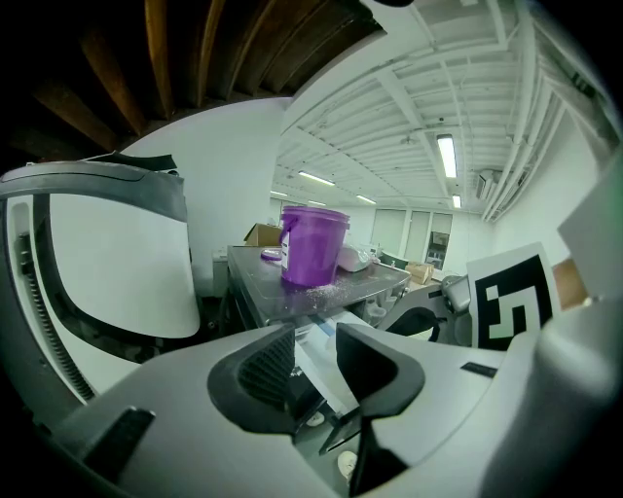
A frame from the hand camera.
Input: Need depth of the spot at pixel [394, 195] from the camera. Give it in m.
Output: Close to 4.55 m.
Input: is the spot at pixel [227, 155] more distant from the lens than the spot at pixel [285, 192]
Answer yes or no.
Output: no
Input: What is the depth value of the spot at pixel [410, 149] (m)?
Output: The camera is 2.01 m from the spot at pixel [410, 149].
